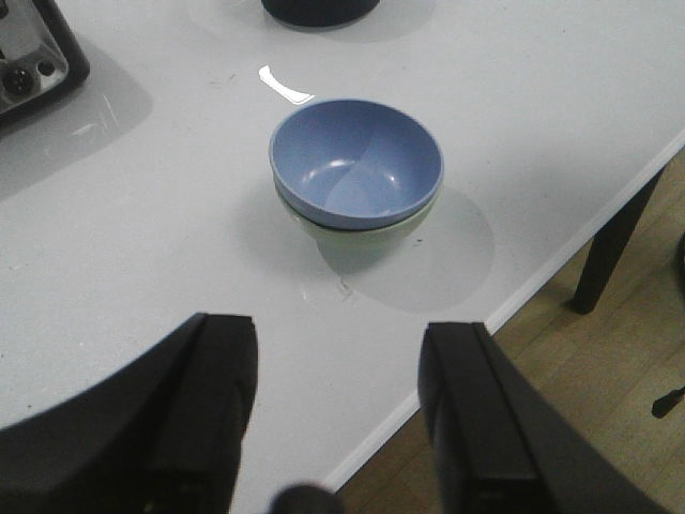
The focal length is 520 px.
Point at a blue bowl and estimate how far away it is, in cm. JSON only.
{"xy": [355, 165], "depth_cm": 45.8}
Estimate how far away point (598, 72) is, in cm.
55.3
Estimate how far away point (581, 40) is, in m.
0.589
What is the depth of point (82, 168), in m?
0.511
